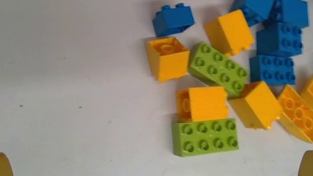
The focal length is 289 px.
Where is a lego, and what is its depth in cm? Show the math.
Pixel: (252, 75)
Edge pixels: (272, 56), (272, 84)
Size in pixels = 84 - 56 = 28 px
Actual size ≈ 3.2 cm
Depth = focal length * actual size / size in pixels = 289 * 3.2 / 28 = 33.0 cm
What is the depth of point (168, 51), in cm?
28.2
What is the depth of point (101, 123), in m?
0.27
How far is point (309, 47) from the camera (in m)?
0.37
